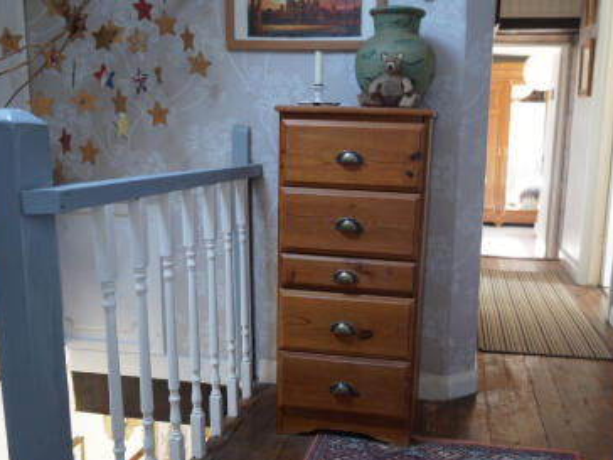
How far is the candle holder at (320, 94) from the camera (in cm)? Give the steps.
Edge pixels: (297, 103), (340, 103)
True size ≈ 14.7 cm
Apparent size = 340 - 297 = 43 px
Focal length ≈ 600 px
Distance from the camera = focal length × true size / apparent size = 600 × 14.7 / 43 = 205.1 cm
